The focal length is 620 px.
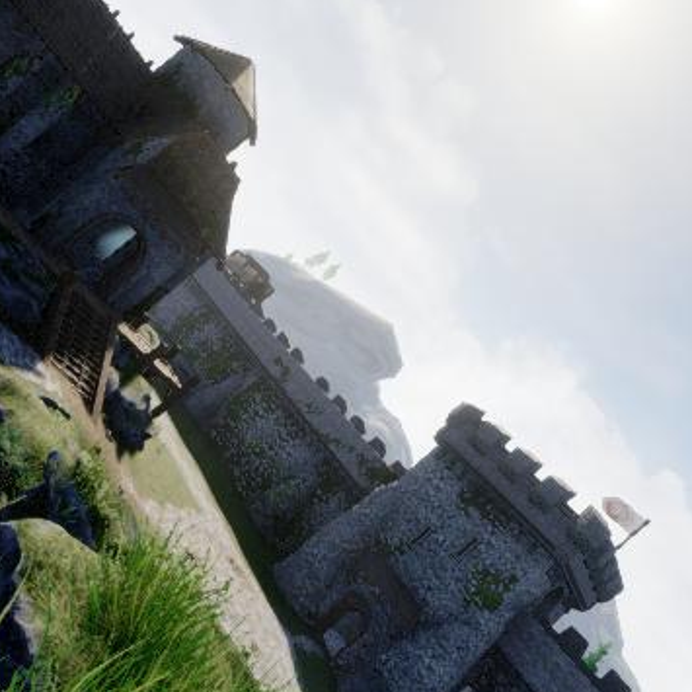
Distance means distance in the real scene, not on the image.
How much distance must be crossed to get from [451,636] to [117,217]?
91.9 feet

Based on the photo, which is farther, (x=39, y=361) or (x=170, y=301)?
(x=170, y=301)

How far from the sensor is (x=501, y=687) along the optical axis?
35.9m

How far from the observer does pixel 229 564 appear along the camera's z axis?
3247 centimetres

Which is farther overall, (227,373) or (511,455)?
(227,373)

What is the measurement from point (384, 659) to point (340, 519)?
29.0 feet

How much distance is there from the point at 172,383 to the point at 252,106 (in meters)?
15.2

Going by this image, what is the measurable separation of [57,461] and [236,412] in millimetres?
42125

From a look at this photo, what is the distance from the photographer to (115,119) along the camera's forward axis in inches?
1105

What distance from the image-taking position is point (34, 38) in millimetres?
24768

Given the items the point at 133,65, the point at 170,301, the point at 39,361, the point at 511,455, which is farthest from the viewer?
the point at 170,301

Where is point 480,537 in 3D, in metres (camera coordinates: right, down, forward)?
(7.67, 11.14, 37.58)

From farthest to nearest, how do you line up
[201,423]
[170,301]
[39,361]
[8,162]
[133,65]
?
[170,301] > [201,423] > [133,65] > [8,162] > [39,361]

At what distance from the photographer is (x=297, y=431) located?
50994mm

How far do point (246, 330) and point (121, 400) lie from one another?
32617 millimetres

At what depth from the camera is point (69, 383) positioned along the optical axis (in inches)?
938

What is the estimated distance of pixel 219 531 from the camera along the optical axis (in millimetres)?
35270

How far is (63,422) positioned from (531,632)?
29.4 metres

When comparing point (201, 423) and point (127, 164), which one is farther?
point (201, 423)

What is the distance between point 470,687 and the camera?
35.6 metres

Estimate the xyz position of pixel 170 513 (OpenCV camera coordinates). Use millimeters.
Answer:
(-8672, 8154, 29931)

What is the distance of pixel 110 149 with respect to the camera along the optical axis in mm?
27760

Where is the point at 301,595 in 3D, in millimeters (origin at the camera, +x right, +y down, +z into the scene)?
(-2954, 15409, 38803)
